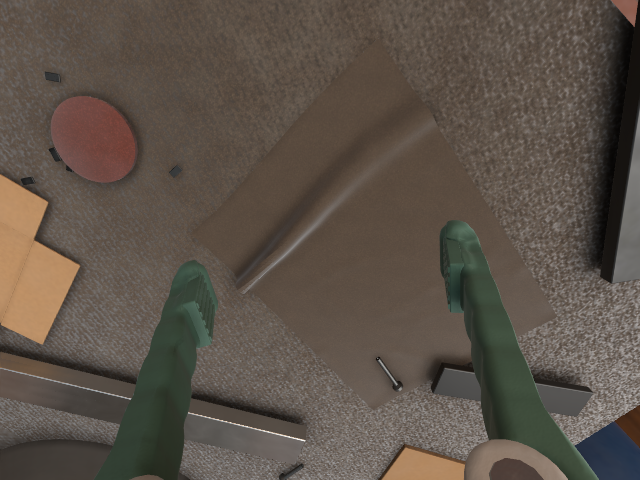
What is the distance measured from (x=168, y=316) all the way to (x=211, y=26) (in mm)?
298

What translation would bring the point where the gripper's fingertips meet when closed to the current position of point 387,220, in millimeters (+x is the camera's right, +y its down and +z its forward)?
(79, -38, 203)

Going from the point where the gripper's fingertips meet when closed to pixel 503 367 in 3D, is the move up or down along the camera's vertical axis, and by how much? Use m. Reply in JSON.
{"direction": "down", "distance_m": 0.019}

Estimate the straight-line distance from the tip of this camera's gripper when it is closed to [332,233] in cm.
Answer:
21.2

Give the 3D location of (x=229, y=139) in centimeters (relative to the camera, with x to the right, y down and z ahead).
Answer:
(-9.9, -11.0, 34.8)

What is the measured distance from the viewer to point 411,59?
0.315m

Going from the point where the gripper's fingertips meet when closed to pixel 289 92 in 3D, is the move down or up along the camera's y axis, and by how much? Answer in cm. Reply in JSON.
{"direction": "up", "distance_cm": 16.8}

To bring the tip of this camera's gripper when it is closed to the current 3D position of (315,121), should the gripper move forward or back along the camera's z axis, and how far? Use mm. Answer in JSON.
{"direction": "forward", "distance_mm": 162}

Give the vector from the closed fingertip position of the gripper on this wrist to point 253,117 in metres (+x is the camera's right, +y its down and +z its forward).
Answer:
(-0.073, -0.146, 0.162)

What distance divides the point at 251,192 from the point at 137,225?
0.495 feet

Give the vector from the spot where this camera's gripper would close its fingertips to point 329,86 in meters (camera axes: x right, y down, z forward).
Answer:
(0.008, -0.172, 0.148)

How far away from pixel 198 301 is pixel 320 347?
341 millimetres

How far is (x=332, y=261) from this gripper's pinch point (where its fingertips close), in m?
0.226

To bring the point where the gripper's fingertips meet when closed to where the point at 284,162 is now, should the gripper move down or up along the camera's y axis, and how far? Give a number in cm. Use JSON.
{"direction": "up", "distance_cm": 10.2}

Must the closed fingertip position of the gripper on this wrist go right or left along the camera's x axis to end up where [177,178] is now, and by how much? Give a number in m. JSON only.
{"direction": "left", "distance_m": 0.166}

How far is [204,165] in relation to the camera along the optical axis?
0.359 meters

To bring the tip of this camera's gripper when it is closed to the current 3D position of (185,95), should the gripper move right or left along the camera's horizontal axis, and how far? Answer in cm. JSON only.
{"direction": "left", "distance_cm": 14.3}

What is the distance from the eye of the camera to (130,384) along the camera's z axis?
1.544 feet

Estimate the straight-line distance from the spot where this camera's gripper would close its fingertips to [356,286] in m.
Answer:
0.248

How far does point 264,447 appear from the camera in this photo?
19.10 inches
